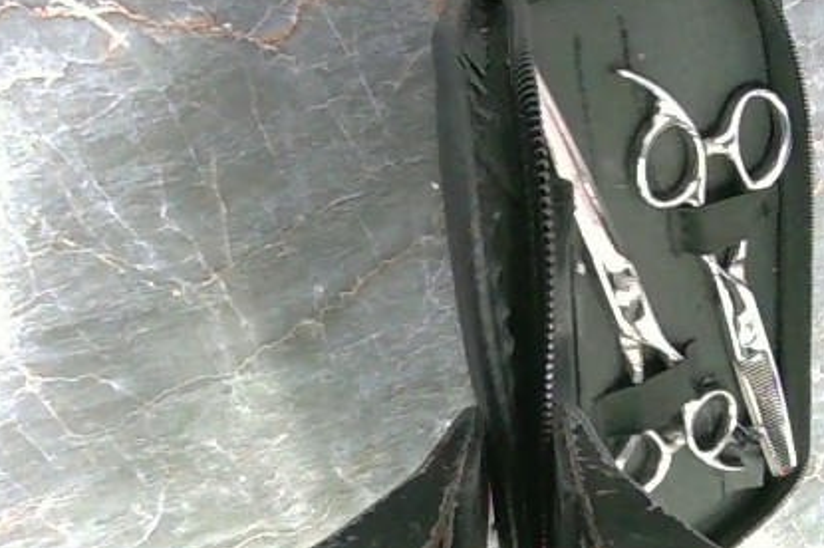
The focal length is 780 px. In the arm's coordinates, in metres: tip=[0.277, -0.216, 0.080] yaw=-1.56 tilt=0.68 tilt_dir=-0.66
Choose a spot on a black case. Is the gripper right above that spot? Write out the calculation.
Black case: at (674, 4)
Going straight down, the gripper lands at: (404, 311)
Error right in the picture ≈ 0.079 m
Error up in the picture ≈ 0.077 m
Picture right, in the arm's axes = (cos(yaw), sin(yaw)) = (cos(-1.56), sin(-1.56)) = (0.011, -1.000)
Picture up, in the arm's axes = (-sin(yaw), cos(yaw)) = (1.000, 0.011)
Move = error right · picture right + error up · picture up = 0.079 · (0.011, -1.000) + 0.077 · (1.000, 0.011) = (0.078, -0.078) m
Target = tip + move = (0.277, -0.216) + (0.078, -0.078) = (0.355, -0.294) m
Length of the move = √(0.078² + (-0.078)²) = 0.110 m
Lined up (within 0.02 m)? 0.110 ≥ 0.02, so no
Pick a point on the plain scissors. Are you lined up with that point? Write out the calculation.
Plain scissors: at (709, 413)
Going straight down, the gripper lands at: (404, 311)
Error right in the picture ≈ 0.103 m
Error up in the picture ≈ -0.052 m
Picture right, in the arm's axes = (cos(yaw), sin(yaw)) = (cos(-1.56), sin(-1.56)) = (0.011, -1.000)
Picture up, in the arm's axes = (-sin(yaw), cos(yaw)) = (1.000, 0.011)
Move = error right · picture right + error up · picture up = 0.103 · (0.011, -1.000) + (-0.052) · (1.000, 0.011) = (-0.051, -0.104) m
Target = tip + move = (0.277, -0.216) + (-0.051, -0.104) = (0.226, -0.320) m
Length of the move = √((-0.051)² + (-0.104)²) = 0.116 m
Lined up (within 0.02 m)? 0.116 ≥ 0.02, so no
